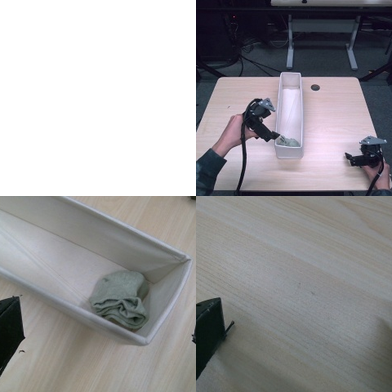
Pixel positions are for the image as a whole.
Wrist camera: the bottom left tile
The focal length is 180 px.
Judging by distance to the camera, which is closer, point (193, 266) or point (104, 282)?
point (104, 282)

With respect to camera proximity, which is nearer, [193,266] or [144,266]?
[144,266]

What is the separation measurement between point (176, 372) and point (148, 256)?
0.543 feet

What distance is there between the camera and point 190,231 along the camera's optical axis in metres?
0.307

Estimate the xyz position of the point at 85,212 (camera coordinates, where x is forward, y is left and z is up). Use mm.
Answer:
(198, 14, 91)

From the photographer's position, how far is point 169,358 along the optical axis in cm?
25.3

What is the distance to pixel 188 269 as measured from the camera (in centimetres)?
17.2

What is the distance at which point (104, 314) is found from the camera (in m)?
0.237

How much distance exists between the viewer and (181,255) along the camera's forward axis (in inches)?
7.00

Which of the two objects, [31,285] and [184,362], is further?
[184,362]

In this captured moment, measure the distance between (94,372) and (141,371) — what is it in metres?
0.066

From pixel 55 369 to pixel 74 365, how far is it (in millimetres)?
26

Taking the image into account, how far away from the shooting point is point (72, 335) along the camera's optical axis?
25.5cm

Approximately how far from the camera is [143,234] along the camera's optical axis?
0.600 feet

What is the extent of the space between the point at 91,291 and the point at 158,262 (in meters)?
0.103

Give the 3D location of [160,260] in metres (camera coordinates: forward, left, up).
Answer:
(0.206, -0.072, 0.038)

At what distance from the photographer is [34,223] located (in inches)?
11.22
